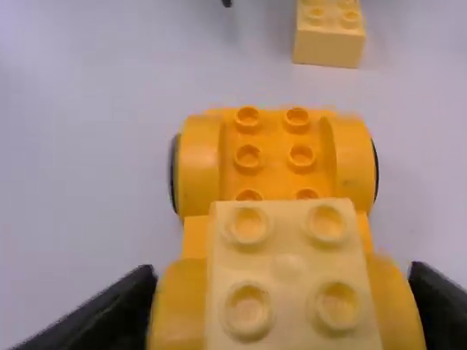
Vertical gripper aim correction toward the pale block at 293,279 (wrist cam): up
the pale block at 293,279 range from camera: 3 inches
